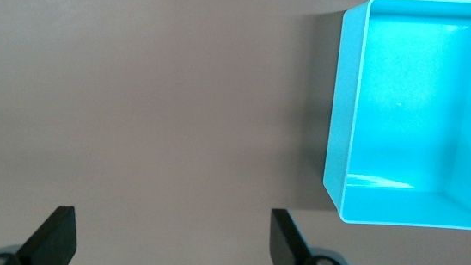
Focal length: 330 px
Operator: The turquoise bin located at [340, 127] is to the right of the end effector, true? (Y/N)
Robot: Y
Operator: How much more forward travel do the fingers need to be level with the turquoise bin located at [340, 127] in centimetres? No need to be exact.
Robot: That'd be 32 centimetres.
